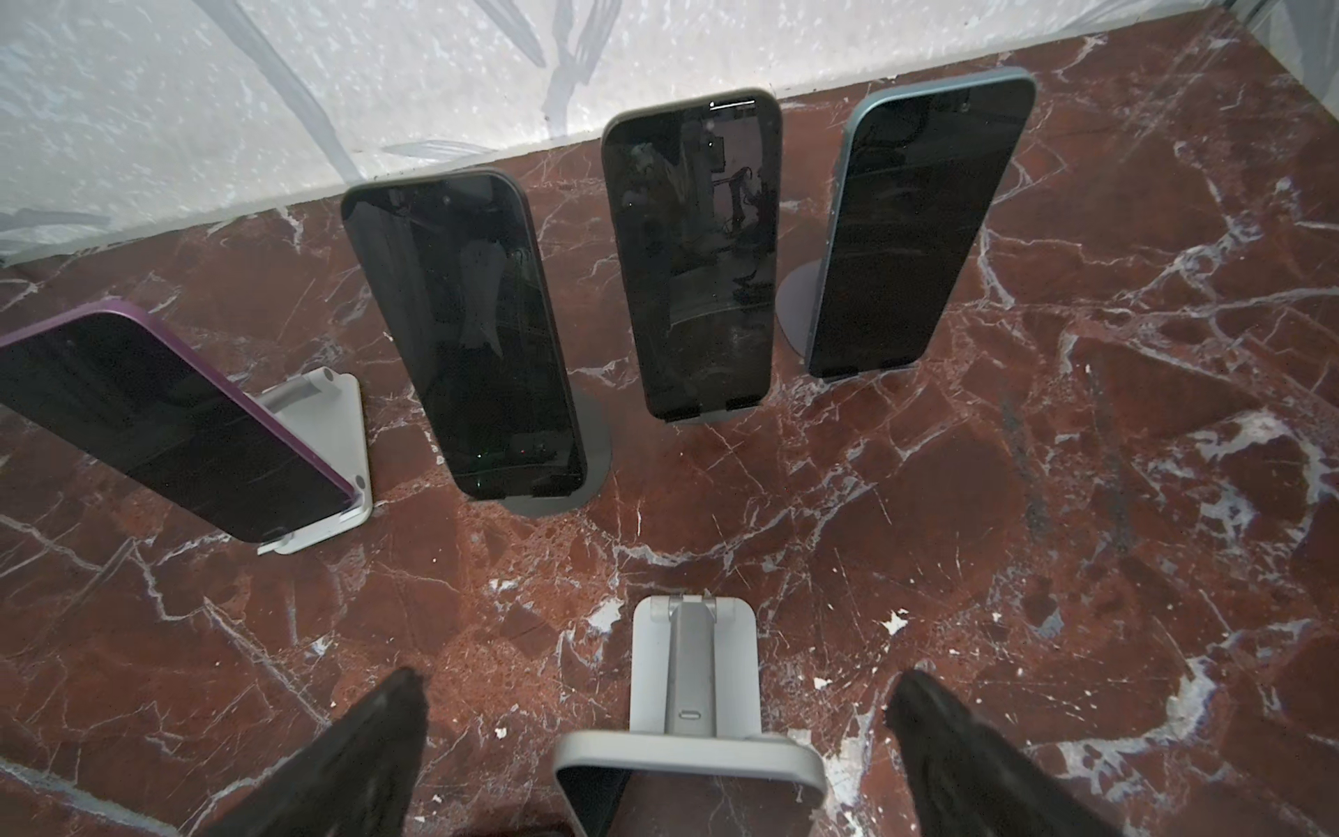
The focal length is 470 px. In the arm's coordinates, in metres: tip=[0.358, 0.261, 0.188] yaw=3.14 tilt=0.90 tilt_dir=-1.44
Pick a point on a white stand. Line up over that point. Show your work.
White stand: at (314, 402)
Spot straight below the gripper: (697, 667)
Error right in the picture ≈ -0.266 m
Error up in the picture ≈ 0.160 m
Picture right, in the arm's axes = (cos(yaw), sin(yaw)) = (cos(3.14), sin(3.14)) = (-1.000, 0.002)
Picture up, in the arm's axes = (-sin(yaw), cos(yaw)) = (-0.002, -1.000)
Move = error right × picture right + error up × picture up = -0.266 × (-1.000, 0.002) + 0.160 × (-0.002, -1.000) = (0.266, -0.161) m
New position = tip + move = (0.358, 0.261) + (0.266, -0.161) = (0.624, 0.100) m
Distance to move = √(0.266² + (-0.161)²) = 0.311 m
Lined up before moving (within 0.02 m)? 0.311 ≥ 0.02, so no
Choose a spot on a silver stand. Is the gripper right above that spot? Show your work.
Silver stand: at (797, 291)
Spot straight below the gripper: (697, 667)
Error right in the picture ≈ 0.078 m
Error up in the picture ≈ 0.221 m
Picture right, in the arm's axes = (cos(yaw), sin(yaw)) = (cos(3.14), sin(3.14)) = (-1.000, 0.002)
Picture up, in the arm's axes = (-sin(yaw), cos(yaw)) = (-0.002, -1.000)
Move = error right × picture right + error up × picture up = 0.078 × (-1.000, 0.002) + 0.221 × (-0.002, -1.000) = (-0.078, -0.221) m
New position = tip + move = (0.358, 0.261) + (-0.078, -0.221) = (0.280, 0.040) m
Distance to move = √((-0.078)² + (-0.221)²) = 0.234 m
Lined up (within 0.02 m)? 0.234 ≥ 0.02, so no
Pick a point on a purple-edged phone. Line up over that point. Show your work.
Purple-edged phone: at (100, 376)
Spot straight below the gripper: (697, 667)
Error right in the picture ≈ -0.242 m
Error up in the picture ≈ 0.110 m
Picture right, in the arm's axes = (cos(yaw), sin(yaw)) = (cos(3.14), sin(3.14)) = (-1.000, 0.002)
Picture up, in the arm's axes = (-sin(yaw), cos(yaw)) = (-0.002, -1.000)
Move = error right × picture right + error up × picture up = -0.242 × (-1.000, 0.002) + 0.110 × (-0.002, -1.000) = (0.242, -0.110) m
New position = tip + move = (0.358, 0.261) + (0.242, -0.110) = (0.600, 0.151) m
Distance to move = √(0.242² + (-0.110)²) = 0.266 m
Lined up before moving (within 0.02 m)? 0.266 ≥ 0.02, so no
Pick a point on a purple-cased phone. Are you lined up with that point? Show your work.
Purple-cased phone: at (109, 306)
Spot straight below the gripper: (697, 667)
Error right in the picture ≈ -0.222 m
Error up in the picture ≈ 0.128 m
Picture right, in the arm's axes = (cos(yaw), sin(yaw)) = (cos(3.14), sin(3.14)) = (-1.000, 0.002)
Picture up, in the arm's axes = (-sin(yaw), cos(yaw)) = (-0.002, -1.000)
Move = error right × picture right + error up × picture up = -0.222 × (-1.000, 0.002) + 0.128 × (-0.002, -1.000) = (0.222, -0.128) m
New position = tip + move = (0.358, 0.261) + (0.222, -0.128) = (0.580, 0.133) m
Distance to move = √(0.222² + (-0.128)²) = 0.256 m
Lined up (within 0.02 m)? 0.256 ≥ 0.02, so no
